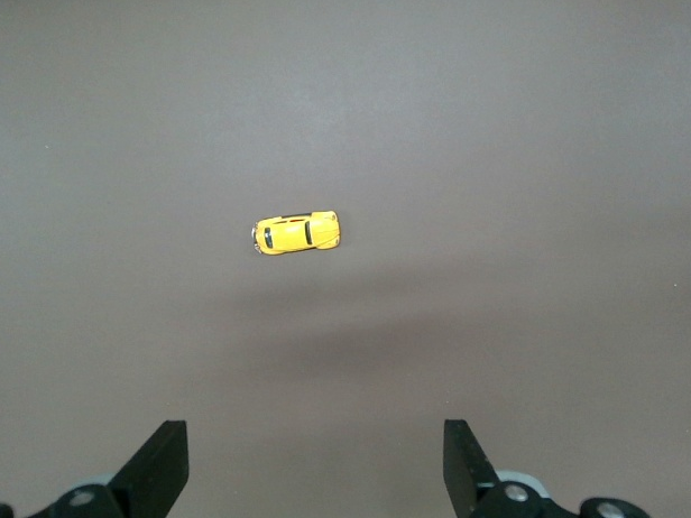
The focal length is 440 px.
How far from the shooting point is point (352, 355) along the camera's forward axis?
594mm

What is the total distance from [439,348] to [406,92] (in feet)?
1.100

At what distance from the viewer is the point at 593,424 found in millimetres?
615

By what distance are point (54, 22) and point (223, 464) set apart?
2.005 feet

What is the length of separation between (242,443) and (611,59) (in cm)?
69.6

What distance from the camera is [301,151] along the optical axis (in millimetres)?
544

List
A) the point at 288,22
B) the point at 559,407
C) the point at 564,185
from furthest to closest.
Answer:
the point at 559,407 → the point at 564,185 → the point at 288,22

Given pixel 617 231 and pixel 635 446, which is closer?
pixel 617 231

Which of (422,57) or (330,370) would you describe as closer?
(422,57)

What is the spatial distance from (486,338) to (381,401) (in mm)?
169

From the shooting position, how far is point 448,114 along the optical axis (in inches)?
21.14

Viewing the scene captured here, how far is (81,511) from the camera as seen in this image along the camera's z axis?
98mm

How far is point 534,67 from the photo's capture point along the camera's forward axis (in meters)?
0.527

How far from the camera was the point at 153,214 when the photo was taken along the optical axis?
1.824 feet

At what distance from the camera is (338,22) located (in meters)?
0.516

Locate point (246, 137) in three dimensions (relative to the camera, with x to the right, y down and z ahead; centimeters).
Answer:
(-12.3, -15.1, 54.0)

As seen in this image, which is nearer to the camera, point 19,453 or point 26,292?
point 26,292

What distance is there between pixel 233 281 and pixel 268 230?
91 millimetres

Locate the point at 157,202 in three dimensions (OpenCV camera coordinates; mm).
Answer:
(-240, -72, 553)

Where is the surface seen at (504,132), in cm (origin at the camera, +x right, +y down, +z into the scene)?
(19.7, -15.7, 54.1)

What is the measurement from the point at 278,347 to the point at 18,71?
0.466 m

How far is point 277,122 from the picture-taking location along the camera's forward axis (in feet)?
1.762

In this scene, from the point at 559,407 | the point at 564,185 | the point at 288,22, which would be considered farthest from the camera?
the point at 559,407
